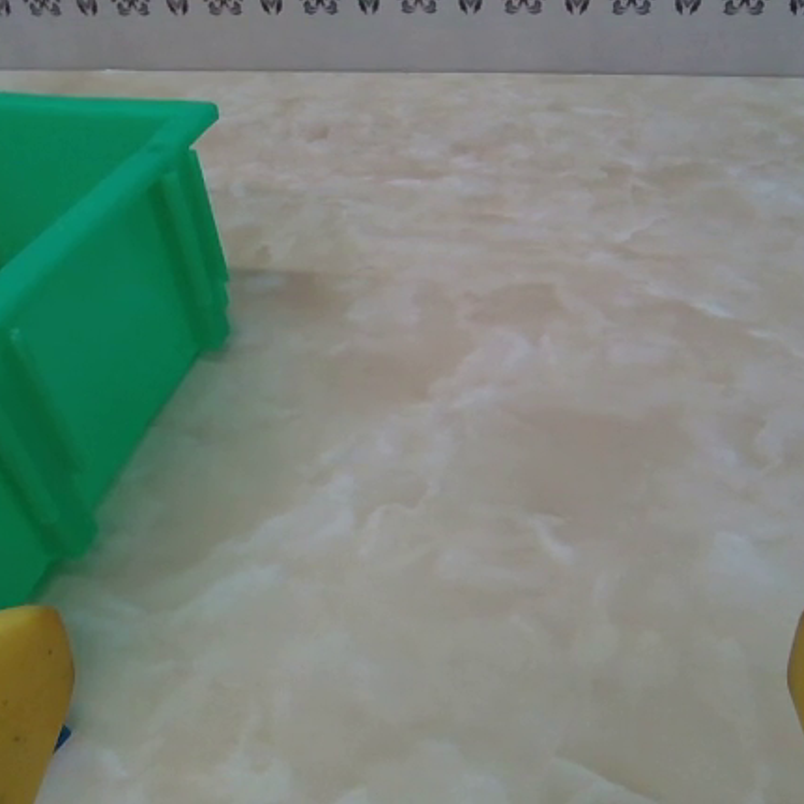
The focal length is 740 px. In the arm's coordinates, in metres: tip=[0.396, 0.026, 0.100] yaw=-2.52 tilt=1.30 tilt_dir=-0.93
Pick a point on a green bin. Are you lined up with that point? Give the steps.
Green bin: pixel (0, 341)
Where the gripper would land if lowered straight down: below the picture
Offset right in the picture: about -0.093 m
Offset up in the picture: about 0.076 m
Picture right, in the arm's axes = (cos(yaw), sin(yaw)) = (cos(-2.52), sin(-2.52)) = (-0.813, -0.582)
Picture up, in the arm's axes = (-sin(yaw), cos(yaw)) = (0.582, -0.813)
Move = offset right * picture right + offset up * picture up = -0.093 * (-0.813, -0.582) + 0.076 * (0.582, -0.813) = (0.120, -0.008) m
Goal = tip + move = (0.396, 0.026) + (0.120, -0.008) = (0.516, 0.018) m
Distance to move = sqrt(0.120^2 + (-0.008)^2) = 0.120 m
Lined up (within 0.02 m)? 0.120 >= 0.02, so no
